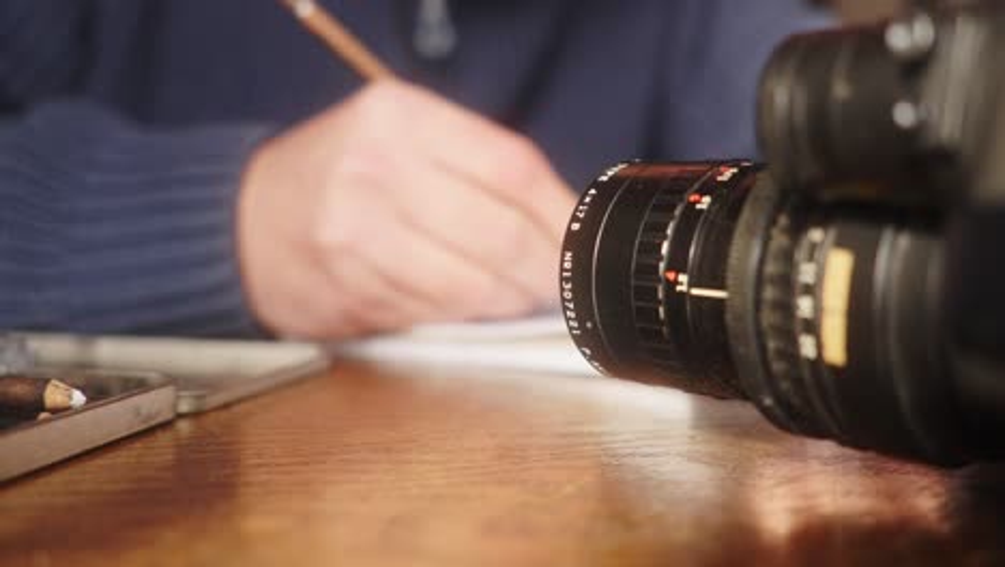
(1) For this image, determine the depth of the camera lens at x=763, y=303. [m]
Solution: 0.486
